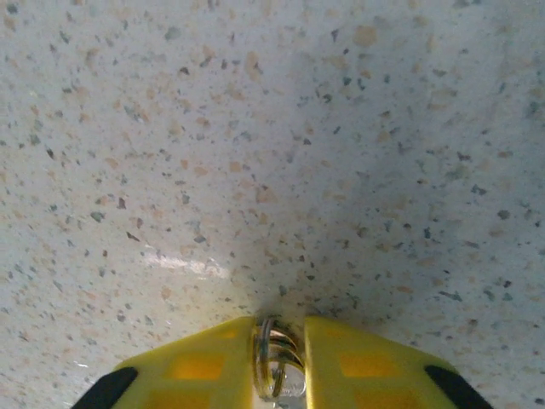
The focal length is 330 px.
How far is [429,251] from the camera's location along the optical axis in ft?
0.256

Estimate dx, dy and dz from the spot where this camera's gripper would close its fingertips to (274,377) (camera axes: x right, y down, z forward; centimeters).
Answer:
(-0.1, 1.5, 0.3)

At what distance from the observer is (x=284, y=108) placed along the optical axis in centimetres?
7.5

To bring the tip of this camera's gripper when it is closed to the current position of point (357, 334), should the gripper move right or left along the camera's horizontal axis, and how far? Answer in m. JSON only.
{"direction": "right", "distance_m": 0.018}

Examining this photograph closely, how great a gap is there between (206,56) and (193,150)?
0.86 inches

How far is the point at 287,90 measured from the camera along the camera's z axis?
0.073 meters

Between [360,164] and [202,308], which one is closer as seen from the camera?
[360,164]

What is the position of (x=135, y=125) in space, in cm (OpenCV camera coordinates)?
(-3.5, -2.1, 8.4)

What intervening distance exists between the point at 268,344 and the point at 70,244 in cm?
6.7

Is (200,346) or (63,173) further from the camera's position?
(63,173)

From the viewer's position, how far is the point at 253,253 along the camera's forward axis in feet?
0.290

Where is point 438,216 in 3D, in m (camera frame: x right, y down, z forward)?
(0.037, 0.002, 0.075)

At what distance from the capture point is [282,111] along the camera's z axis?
0.075 meters

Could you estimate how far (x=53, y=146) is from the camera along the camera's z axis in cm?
9.1

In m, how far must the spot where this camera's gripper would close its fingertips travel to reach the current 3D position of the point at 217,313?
0.019

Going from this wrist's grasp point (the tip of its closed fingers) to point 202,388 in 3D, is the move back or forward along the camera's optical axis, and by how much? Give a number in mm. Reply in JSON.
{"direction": "back", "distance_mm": 35}

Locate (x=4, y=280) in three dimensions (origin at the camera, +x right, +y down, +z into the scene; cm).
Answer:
(-9.2, 2.5, 11.3)

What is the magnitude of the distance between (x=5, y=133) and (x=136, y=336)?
0.236ft

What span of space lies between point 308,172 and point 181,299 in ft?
0.178

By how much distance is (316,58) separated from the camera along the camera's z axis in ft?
0.229

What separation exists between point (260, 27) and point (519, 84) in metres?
0.053

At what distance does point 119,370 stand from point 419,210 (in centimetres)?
7.1

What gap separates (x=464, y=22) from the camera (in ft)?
0.205

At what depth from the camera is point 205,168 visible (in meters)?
0.083

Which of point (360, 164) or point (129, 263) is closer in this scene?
point (360, 164)
